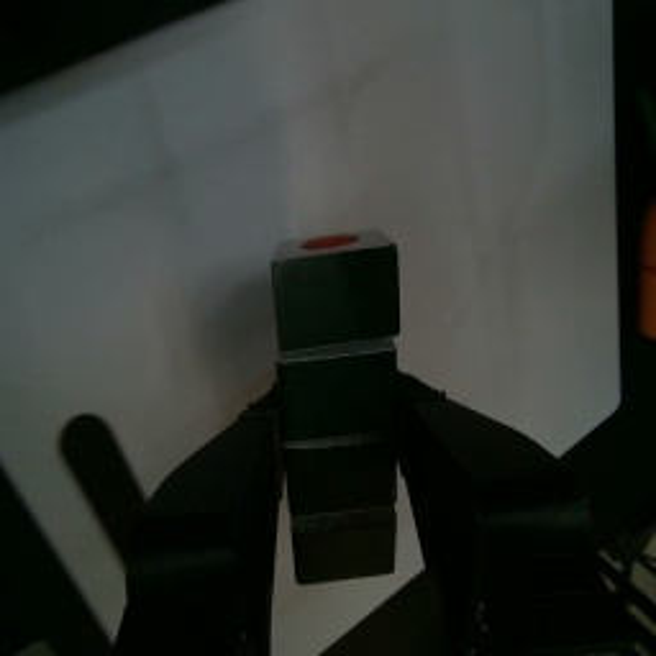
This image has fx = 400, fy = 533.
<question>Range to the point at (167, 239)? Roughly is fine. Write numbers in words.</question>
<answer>seven inches</answer>
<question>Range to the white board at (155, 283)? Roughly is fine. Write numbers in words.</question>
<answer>seven inches</answer>
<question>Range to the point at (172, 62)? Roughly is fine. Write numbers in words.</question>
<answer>six inches</answer>
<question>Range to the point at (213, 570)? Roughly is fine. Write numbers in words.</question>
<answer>three inches</answer>
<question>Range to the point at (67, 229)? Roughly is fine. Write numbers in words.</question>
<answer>six inches</answer>
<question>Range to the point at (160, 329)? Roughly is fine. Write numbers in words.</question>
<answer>seven inches</answer>
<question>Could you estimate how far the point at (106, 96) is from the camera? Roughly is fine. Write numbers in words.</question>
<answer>six inches</answer>
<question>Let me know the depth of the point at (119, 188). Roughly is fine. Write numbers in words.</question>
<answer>six inches</answer>
